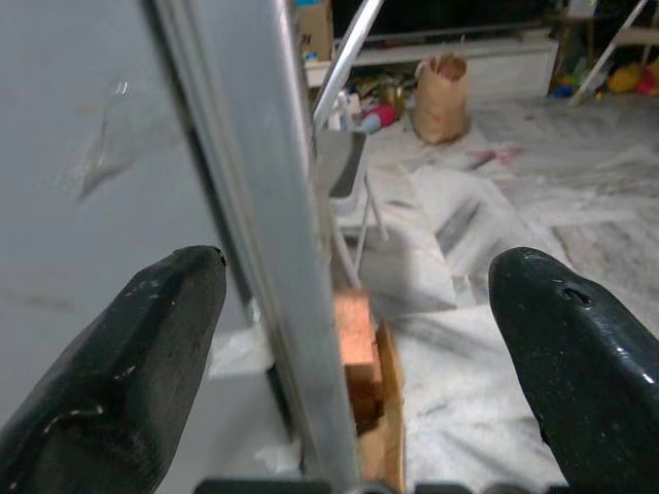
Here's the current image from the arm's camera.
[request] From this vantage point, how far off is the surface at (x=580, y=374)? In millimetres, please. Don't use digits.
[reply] Sixty-eight millimetres
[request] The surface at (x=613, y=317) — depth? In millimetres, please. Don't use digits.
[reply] Sixty-seven millimetres
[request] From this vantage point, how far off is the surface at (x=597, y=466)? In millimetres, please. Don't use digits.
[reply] Sixty-seven millimetres
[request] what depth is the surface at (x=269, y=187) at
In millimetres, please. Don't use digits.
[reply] One hundred forty millimetres
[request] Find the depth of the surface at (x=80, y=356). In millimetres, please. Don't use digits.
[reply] Sixty-one millimetres
